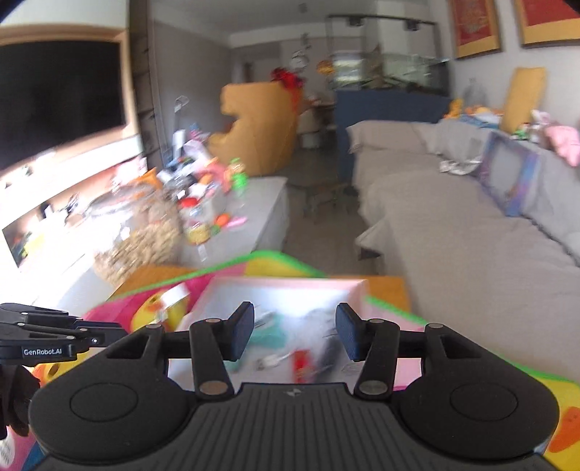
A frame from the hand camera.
In camera coordinates, pixel (204, 84) has a depth of 343 cm.
Along the camera's viewing axis, pixel (178, 180) is 102 cm out.
The camera's distance to pixel (95, 207) comes out to 54 cm.
The camera is separated from pixel (171, 184) by 101 cm.
Looking through the camera, pixel (338, 33) is about 372 cm away.
